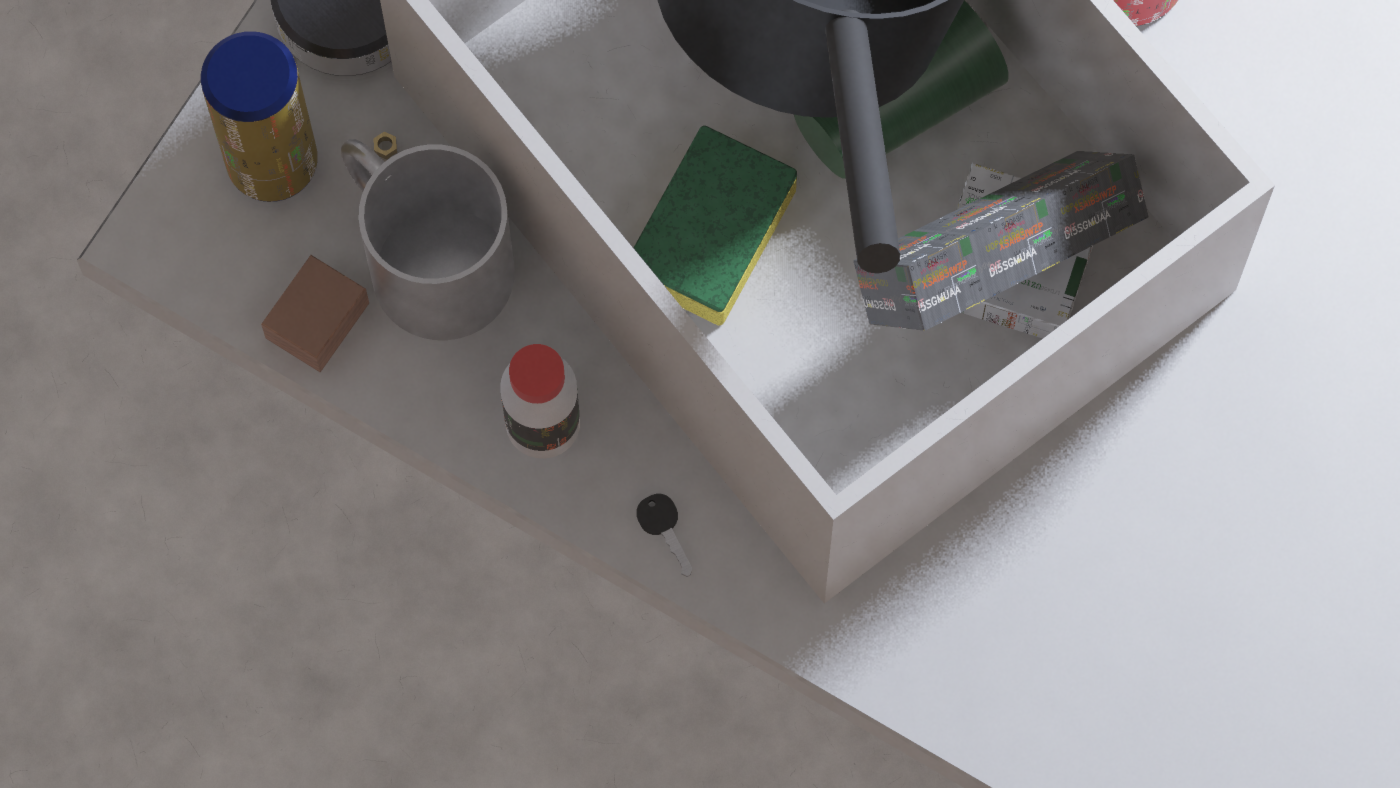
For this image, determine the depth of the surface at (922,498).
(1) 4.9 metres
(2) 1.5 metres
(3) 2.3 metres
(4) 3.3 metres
3

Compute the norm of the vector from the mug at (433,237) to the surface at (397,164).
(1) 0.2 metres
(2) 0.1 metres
2

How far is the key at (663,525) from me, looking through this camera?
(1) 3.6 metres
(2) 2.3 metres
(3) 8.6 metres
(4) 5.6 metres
2

